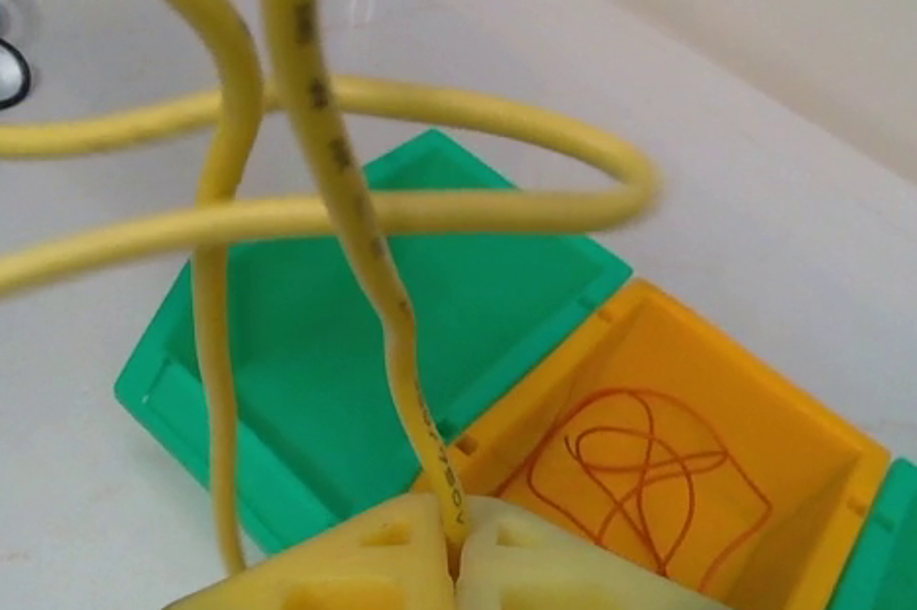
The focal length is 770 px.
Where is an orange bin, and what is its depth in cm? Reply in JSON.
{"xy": [648, 438], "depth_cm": 35.6}
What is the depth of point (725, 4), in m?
0.636
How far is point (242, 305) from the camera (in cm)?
32.0
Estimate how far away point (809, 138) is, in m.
0.585
